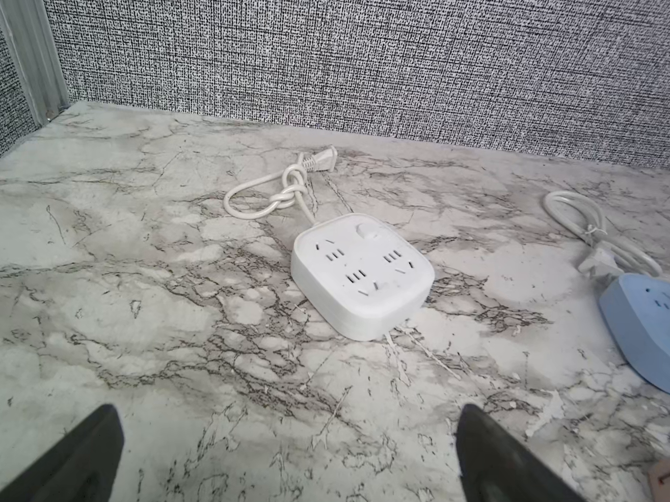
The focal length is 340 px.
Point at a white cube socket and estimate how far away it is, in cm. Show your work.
Pixel: (364, 277)
Edges: (319, 224), (403, 321)
Size in pixels = sqrt((403 - 319)^2 + (321 - 224)^2) = 128 px
Physical size ≈ 10.0 cm
Depth = focal length * physical size / size in pixels = 340 * 10.0 / 128 = 26.6 cm
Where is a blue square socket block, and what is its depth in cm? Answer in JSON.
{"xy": [663, 319], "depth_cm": 26.3}
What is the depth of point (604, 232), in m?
0.399
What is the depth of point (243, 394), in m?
0.219
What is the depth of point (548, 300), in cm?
31.0
